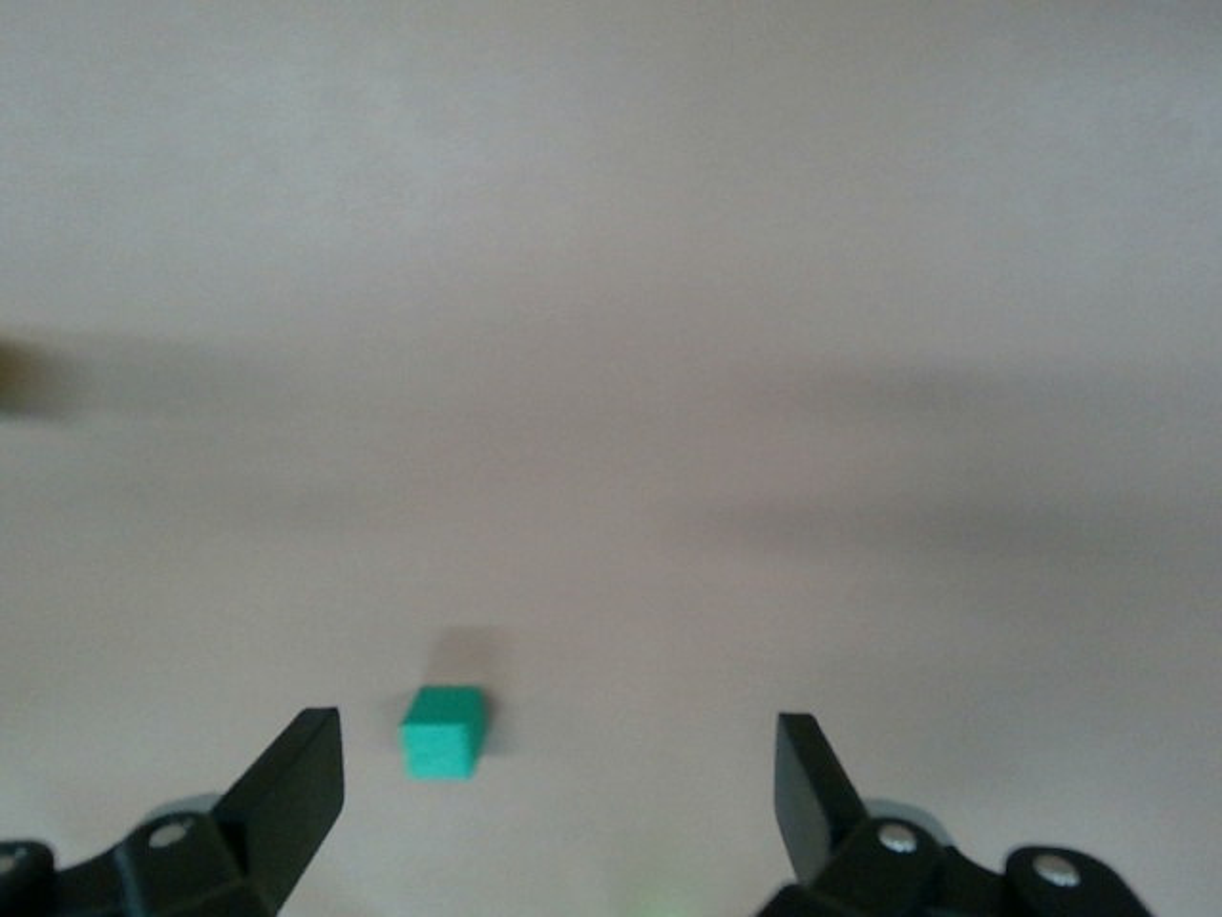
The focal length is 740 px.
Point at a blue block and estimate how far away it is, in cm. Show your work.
Position in the image: (443, 726)
Edges: (442, 686), (442, 778)
Apparent span = 778 - 686 = 92 px
Real span ≈ 6.6 cm
Distance = focal length * real span / apparent span = 740 * 6.6 / 92 = 53.1 cm
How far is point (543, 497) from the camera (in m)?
0.53
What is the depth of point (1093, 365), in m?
0.48
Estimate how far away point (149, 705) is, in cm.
60.5
